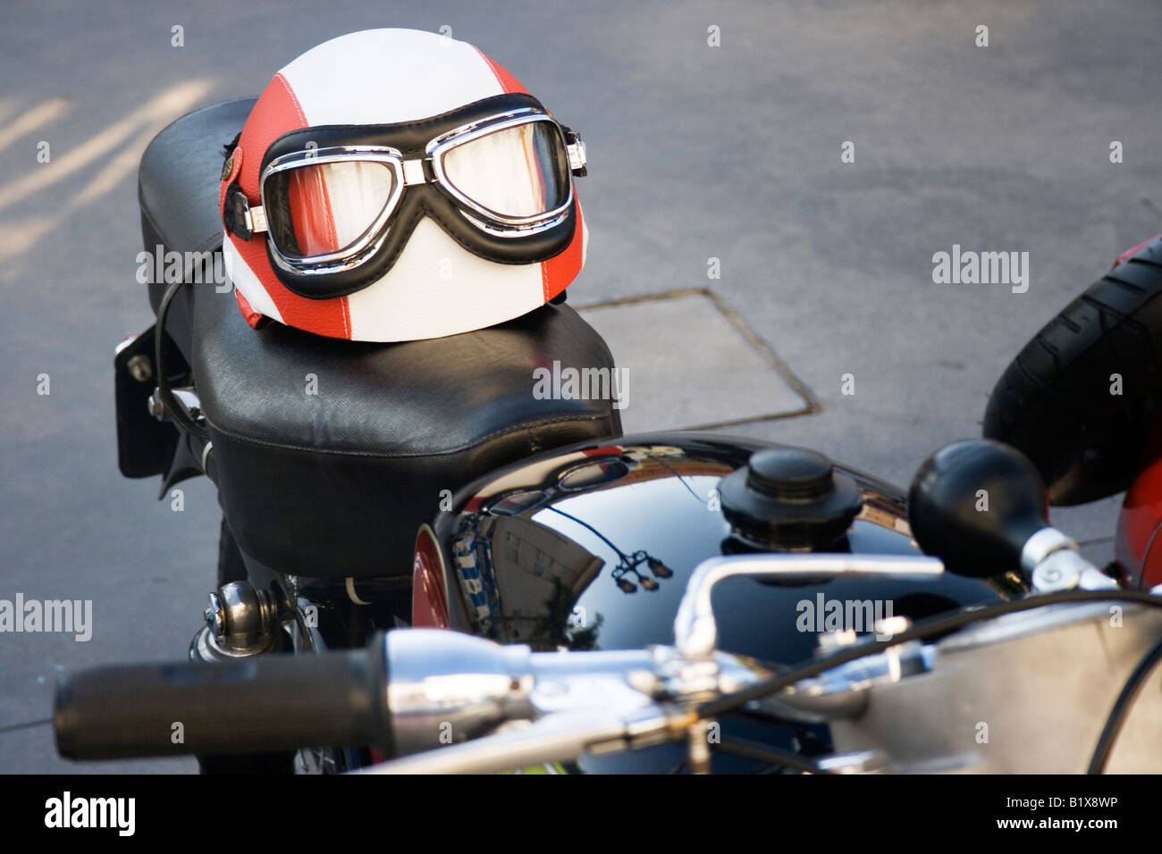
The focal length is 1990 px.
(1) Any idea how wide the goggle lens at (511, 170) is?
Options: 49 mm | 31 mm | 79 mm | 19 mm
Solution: 79 mm
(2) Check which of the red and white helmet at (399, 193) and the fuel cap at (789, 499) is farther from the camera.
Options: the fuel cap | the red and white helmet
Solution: the red and white helmet
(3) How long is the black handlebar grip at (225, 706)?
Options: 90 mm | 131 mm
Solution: 131 mm
